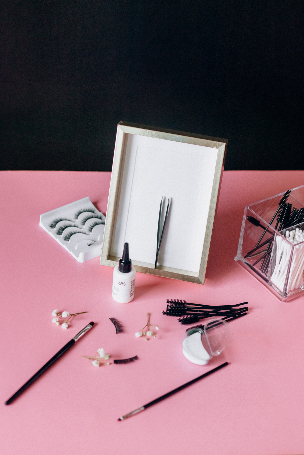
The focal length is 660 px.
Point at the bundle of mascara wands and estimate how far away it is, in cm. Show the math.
Position in the image: (202, 311)
Opposite edges: (162, 311), (245, 311)
Span in pixels = 245 - 162 = 83 px
Real span ≈ 11.2 cm
Depth = focal length · real span / span in pixels = 660 · 11.2 / 83 = 89.1 cm
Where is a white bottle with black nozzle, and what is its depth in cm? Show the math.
Position in the image: (124, 279)
Opposite edges: (122, 303), (126, 243)
Span in pixels = √((126 - 122)² + (303 - 243)²) = 60 px
Real span ≈ 8.0 cm
Depth = focal length · real span / span in pixels = 660 · 8.0 / 60 = 88.0 cm
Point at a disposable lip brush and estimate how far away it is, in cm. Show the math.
Position in the image: (171, 392)
Opposite edges: (118, 421), (228, 363)
Span in pixels = √((228 - 118)² + (421 - 363)²) = 124 px
Real span ≈ 14.5 cm
Depth = focal length · real span / span in pixels = 660 · 14.5 / 124 = 77.2 cm
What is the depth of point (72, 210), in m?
1.05
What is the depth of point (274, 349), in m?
0.86
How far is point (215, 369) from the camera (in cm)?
82.4
